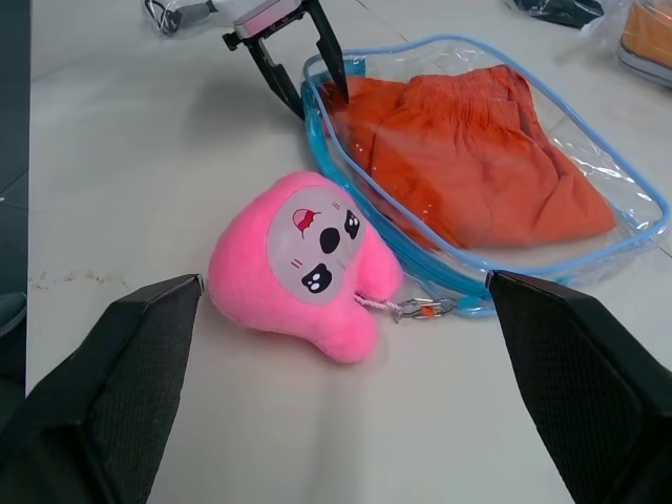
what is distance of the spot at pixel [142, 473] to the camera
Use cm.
~6.8 centimeters.
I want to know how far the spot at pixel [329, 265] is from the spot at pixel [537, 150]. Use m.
~0.204 meters.
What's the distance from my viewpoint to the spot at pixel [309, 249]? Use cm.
~18.8 centimeters.
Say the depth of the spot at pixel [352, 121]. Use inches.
~12.4 inches.
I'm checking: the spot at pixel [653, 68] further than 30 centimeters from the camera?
Yes.
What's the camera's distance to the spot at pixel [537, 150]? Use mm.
~301 millimeters.
